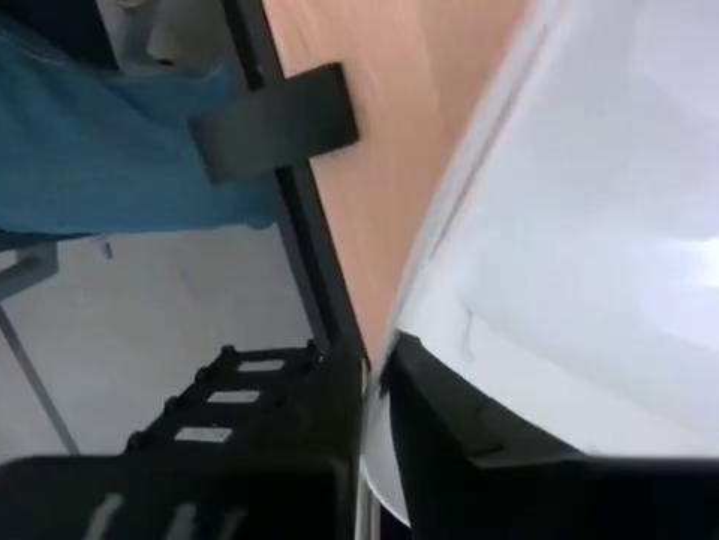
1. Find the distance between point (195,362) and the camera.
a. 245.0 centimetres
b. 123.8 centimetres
b
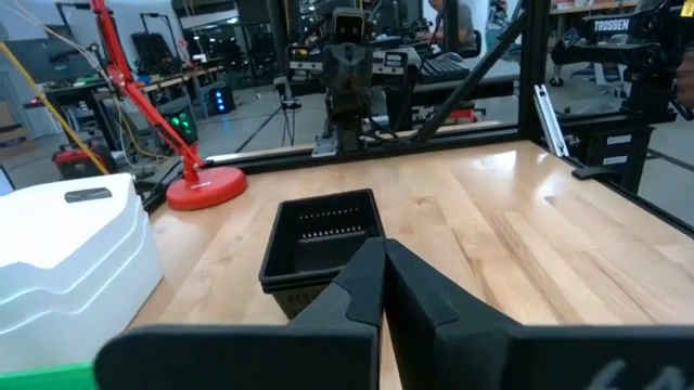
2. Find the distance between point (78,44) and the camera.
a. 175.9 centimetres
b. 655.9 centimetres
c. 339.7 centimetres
c
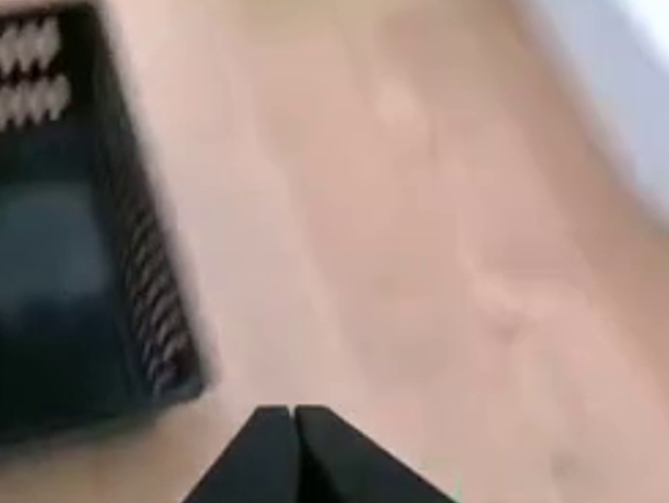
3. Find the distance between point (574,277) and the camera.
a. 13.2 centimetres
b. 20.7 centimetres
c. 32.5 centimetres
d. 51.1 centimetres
c
